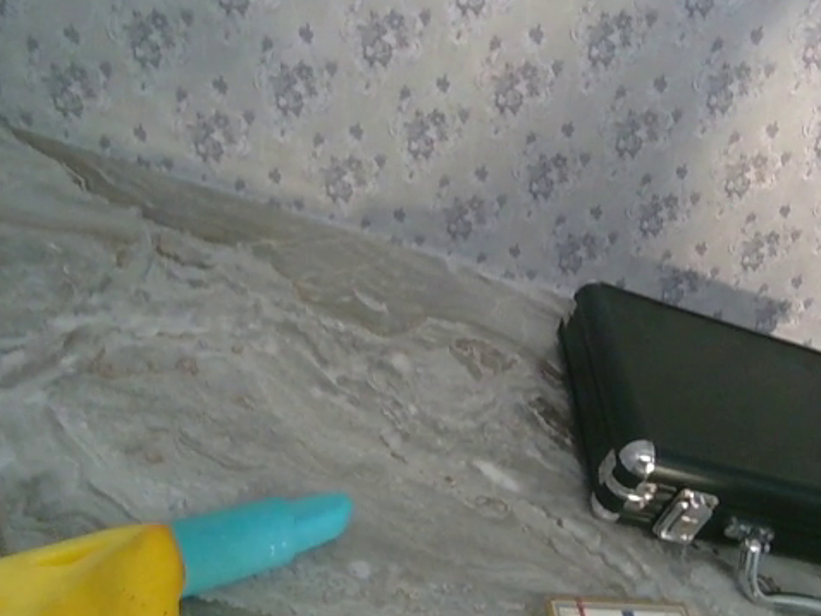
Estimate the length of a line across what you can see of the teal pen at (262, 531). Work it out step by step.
Real span ≈ 3.0 cm
Edges: (255, 502), (272, 567)
Apparent span = √((272 − 255)² + (567 − 502)²) = 67 px
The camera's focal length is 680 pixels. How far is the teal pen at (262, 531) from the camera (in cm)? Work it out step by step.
Depth = focal length × real span ÷ apparent span = 680 × 3.0 ÷ 67 = 30.4 cm
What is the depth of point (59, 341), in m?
0.385
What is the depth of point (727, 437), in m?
0.438
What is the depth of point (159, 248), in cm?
48.7
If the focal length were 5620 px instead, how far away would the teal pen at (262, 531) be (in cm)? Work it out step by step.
Depth = focal length × real span ÷ apparent span = 5620 × 3.0 ÷ 67 = 251.6 cm
